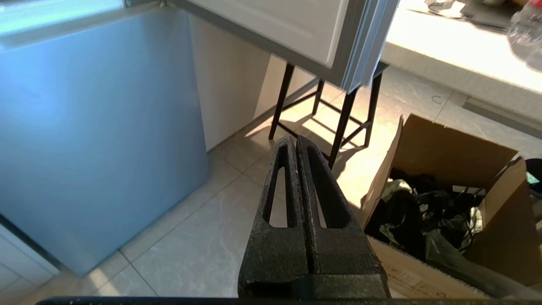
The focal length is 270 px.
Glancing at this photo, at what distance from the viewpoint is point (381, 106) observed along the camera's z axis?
1.811 meters

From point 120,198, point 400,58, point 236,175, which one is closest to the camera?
point 400,58

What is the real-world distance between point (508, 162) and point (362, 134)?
0.702 metres

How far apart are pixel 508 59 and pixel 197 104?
84.5cm

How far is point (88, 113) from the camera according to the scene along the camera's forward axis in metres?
0.683

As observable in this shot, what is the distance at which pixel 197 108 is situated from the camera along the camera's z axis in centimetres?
98.1

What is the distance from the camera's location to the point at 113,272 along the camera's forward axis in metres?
0.987

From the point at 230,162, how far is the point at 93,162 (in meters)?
0.684

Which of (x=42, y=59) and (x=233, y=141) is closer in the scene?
(x=42, y=59)

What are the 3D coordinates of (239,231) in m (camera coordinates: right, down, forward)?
(-0.127, 0.317, 1.125)

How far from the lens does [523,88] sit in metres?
0.417

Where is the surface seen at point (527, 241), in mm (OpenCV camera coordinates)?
(772, 259, 803)

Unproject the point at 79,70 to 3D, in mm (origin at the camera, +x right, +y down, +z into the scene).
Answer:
(-435, -192, 620)

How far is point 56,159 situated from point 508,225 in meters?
1.370

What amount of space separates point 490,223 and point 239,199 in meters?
0.983

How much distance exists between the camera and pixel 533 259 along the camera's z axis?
0.754m

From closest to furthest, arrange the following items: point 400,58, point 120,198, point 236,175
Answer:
point 400,58 → point 120,198 → point 236,175

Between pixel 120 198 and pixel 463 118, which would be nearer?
pixel 120 198

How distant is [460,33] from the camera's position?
1.804ft

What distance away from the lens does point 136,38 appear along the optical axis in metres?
0.686

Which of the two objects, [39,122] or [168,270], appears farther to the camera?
[168,270]

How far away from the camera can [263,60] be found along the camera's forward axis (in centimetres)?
127.6

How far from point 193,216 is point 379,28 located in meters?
1.008
